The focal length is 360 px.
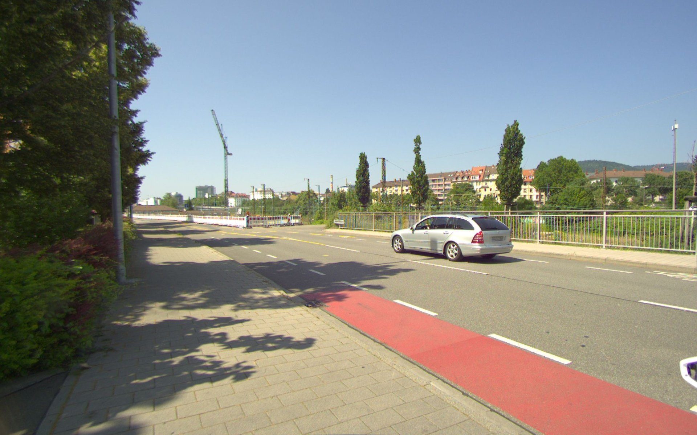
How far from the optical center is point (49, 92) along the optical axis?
243 inches

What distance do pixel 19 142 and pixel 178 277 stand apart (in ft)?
12.3

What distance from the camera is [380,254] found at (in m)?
11.1

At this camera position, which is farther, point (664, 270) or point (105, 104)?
point (664, 270)

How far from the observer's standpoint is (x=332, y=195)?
166 feet

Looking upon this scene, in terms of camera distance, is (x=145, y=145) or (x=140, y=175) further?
(x=140, y=175)

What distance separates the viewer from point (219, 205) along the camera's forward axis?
4404 centimetres

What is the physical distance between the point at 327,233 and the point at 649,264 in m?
14.6

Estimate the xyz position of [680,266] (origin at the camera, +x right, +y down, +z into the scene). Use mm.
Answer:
(7879, 1074, 8560)

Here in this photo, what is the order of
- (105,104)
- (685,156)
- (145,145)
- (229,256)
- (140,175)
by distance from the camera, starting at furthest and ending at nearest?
(140,175) > (145,145) > (685,156) > (229,256) > (105,104)

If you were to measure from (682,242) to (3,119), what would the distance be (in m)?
17.0

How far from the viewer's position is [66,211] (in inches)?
472

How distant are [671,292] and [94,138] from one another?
436 inches

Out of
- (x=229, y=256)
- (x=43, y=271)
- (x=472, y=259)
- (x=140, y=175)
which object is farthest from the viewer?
(x=140, y=175)

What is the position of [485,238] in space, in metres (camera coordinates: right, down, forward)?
(3.64, 0.48, 9.64)

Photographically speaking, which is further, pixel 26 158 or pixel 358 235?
pixel 358 235

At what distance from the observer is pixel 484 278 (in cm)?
721

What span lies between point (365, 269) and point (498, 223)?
3.93 meters

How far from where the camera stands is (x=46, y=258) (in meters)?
3.41

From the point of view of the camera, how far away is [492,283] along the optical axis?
686cm

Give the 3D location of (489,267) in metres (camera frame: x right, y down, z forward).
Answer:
(3.29, 1.09, 8.52)

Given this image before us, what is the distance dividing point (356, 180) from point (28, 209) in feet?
71.7

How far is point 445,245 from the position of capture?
1096cm
